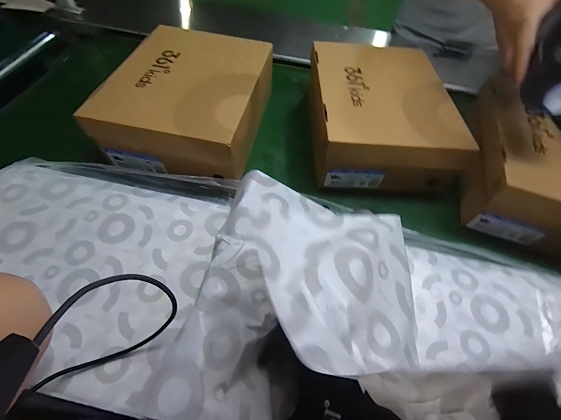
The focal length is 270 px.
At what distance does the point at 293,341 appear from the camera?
0.152 meters

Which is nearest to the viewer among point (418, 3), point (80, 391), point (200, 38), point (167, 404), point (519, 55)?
point (167, 404)

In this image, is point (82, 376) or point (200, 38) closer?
point (82, 376)

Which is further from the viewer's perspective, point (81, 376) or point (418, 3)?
point (418, 3)

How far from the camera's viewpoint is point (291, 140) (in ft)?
1.942

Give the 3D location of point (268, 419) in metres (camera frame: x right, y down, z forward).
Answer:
(-0.011, 0.185, 0.241)

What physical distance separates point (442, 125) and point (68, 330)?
0.604m

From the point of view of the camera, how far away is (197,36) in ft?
1.727

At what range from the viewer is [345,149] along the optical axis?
440mm

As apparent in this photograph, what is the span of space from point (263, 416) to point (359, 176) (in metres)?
0.388

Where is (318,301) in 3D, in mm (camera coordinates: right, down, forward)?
(27, 65, 194)

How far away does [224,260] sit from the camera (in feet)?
0.929

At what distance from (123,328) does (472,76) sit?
0.929 m

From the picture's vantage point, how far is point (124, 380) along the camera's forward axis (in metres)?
0.288

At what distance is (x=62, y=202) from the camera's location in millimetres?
387

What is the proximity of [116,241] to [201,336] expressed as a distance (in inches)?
8.81

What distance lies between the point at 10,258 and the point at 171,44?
428mm

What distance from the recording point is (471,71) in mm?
714

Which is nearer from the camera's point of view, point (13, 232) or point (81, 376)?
point (81, 376)

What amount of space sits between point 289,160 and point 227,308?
0.365 m

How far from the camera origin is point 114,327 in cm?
31.7

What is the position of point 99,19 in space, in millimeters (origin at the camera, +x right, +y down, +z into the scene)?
(-519, -544, 783)

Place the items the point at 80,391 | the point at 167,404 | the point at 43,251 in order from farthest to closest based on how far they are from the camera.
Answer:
the point at 43,251
the point at 80,391
the point at 167,404
